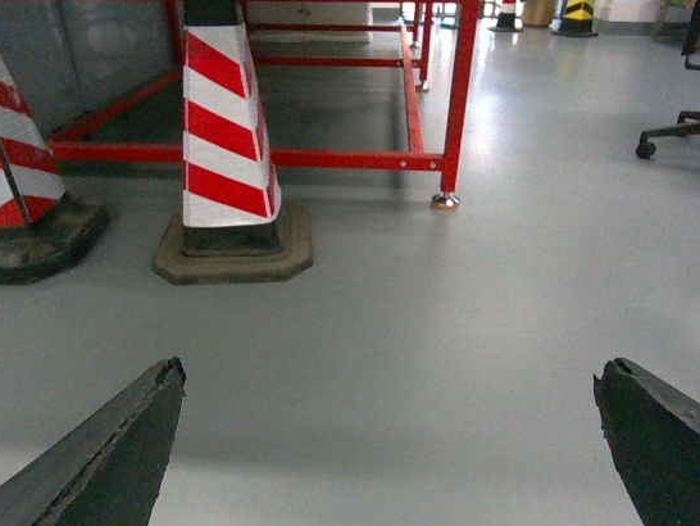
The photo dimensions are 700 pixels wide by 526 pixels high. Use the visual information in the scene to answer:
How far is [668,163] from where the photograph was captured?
179.7 centimetres

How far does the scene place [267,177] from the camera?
1129 mm

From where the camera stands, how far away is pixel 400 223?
1.373 meters

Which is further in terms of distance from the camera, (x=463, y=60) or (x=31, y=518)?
(x=463, y=60)

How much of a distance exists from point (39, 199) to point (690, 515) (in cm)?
134.0

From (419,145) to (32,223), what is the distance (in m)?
1.021

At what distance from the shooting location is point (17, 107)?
1.106 metres

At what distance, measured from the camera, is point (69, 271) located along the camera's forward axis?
116.1 centimetres

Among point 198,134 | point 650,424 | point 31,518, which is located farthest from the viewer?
point 198,134

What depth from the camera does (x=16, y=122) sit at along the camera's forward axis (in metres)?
1.098

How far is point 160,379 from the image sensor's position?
0.305ft

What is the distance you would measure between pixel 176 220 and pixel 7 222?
0.372 meters

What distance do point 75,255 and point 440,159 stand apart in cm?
94.6

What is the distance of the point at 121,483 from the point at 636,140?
2.297 meters

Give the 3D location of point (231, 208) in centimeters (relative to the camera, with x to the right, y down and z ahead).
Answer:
(-26.1, -12.0, 112.5)

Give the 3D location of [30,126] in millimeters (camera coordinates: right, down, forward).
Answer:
(-726, -310, 1141)

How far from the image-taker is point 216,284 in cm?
112.2

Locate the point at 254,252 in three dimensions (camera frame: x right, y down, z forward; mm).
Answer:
(-219, -25, 1171)

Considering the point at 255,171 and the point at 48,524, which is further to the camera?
the point at 255,171

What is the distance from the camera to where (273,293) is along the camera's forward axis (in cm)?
109.6

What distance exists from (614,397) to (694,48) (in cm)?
202.0

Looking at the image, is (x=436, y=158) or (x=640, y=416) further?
(x=436, y=158)

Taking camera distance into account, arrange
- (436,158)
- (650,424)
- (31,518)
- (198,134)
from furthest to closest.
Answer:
(436,158), (198,134), (650,424), (31,518)
